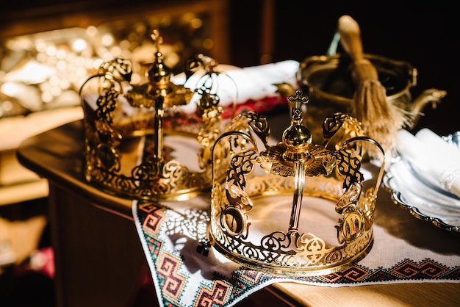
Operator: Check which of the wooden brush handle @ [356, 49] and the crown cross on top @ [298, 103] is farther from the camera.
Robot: the wooden brush handle
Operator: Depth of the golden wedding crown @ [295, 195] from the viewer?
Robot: 107.0cm
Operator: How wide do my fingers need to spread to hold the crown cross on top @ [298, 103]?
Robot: 2.5cm
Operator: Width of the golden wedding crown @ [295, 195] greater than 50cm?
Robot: no
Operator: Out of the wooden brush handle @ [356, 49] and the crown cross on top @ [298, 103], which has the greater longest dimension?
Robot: the wooden brush handle
